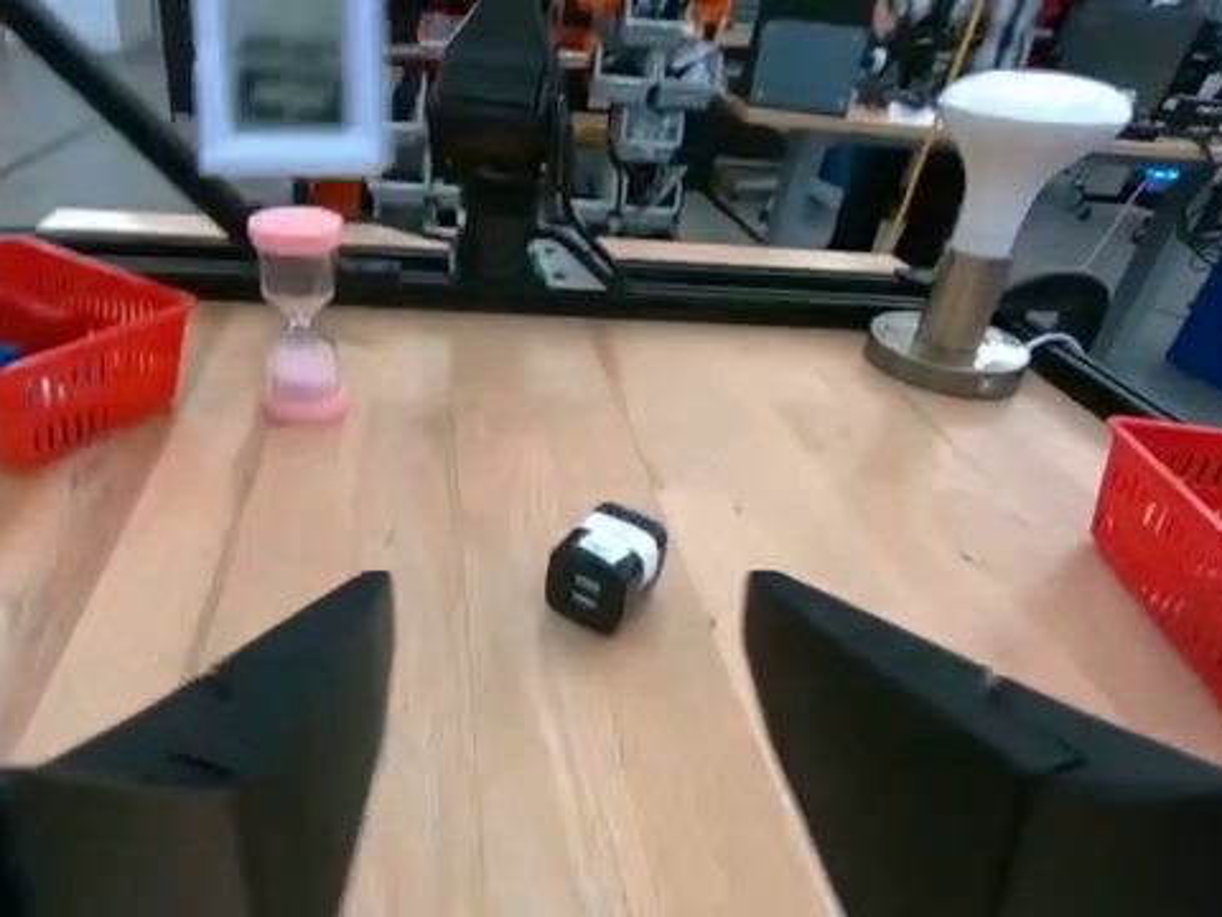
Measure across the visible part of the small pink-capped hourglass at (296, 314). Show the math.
Physical span ~ 10.4 cm
Edge pixels: (295, 207), (298, 421)
Span in pixels = sqrt((298 - 295)**2 + (421 - 207)**2) = 214 px
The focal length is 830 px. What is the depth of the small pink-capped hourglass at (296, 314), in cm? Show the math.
Depth = focal length * physical span / span in pixels = 830 * 10.4 / 214 = 40.3 cm
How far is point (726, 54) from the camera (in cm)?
195.7
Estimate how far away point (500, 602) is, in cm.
32.1
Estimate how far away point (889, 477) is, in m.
0.422
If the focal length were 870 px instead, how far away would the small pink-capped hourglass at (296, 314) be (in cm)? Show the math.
Depth = focal length * physical span / span in pixels = 870 * 10.4 / 214 = 42.3 cm
